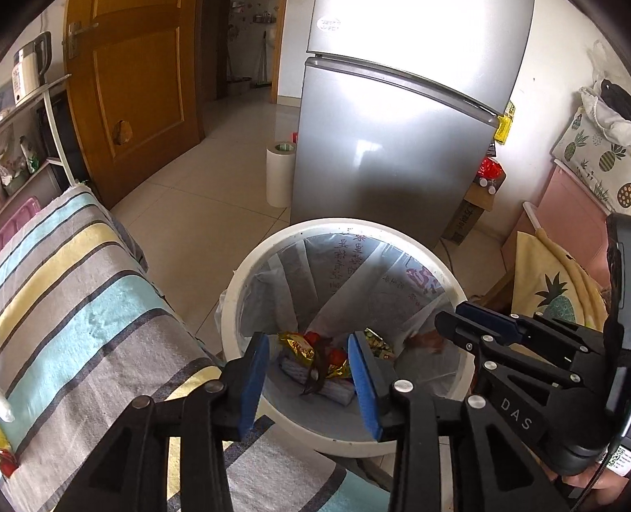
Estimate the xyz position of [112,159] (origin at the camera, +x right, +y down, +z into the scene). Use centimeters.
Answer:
(-93.4, -47.4, 82.3)

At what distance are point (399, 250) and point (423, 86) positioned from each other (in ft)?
1.356

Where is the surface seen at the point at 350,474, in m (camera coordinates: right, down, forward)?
(0.021, 0.121, 0.099)

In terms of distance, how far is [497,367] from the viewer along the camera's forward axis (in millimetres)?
87

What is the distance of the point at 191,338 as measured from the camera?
14.7 centimetres

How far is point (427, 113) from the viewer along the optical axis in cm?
45.7

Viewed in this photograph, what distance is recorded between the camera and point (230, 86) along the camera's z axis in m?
2.310

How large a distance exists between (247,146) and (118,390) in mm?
1541

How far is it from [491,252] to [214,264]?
1.245m

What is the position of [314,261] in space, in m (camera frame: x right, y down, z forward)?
(-0.001, 0.006, 0.305)

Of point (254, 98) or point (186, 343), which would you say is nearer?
point (186, 343)

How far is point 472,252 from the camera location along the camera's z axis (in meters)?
1.010

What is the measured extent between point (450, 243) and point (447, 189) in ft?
1.764

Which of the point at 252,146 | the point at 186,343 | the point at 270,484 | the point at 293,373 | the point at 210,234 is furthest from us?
the point at 252,146

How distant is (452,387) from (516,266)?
500 millimetres

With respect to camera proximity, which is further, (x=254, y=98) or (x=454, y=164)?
(x=254, y=98)

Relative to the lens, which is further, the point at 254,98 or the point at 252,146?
the point at 254,98

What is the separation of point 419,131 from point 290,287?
46.4 centimetres

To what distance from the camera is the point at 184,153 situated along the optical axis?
1.294 m

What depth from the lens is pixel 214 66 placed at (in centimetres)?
194.9

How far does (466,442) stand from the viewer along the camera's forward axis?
0.048 meters

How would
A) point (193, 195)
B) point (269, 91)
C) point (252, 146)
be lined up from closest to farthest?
point (193, 195)
point (252, 146)
point (269, 91)

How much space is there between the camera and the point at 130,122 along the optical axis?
831 mm
